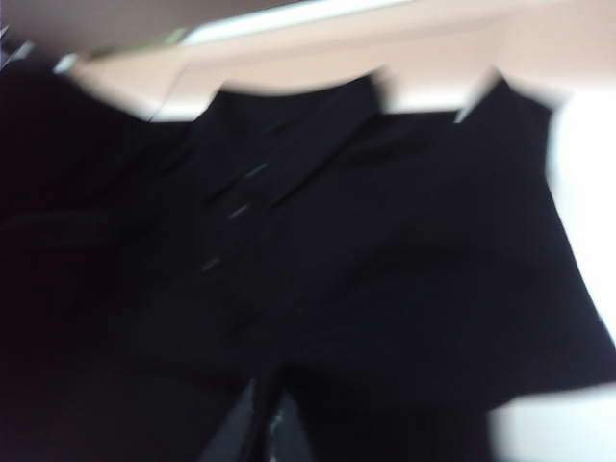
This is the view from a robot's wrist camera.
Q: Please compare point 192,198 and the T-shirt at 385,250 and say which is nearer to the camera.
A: T-shirt at 385,250
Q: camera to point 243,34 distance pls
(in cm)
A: 50.5
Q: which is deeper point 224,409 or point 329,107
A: point 329,107
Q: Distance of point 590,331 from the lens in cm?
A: 19.4
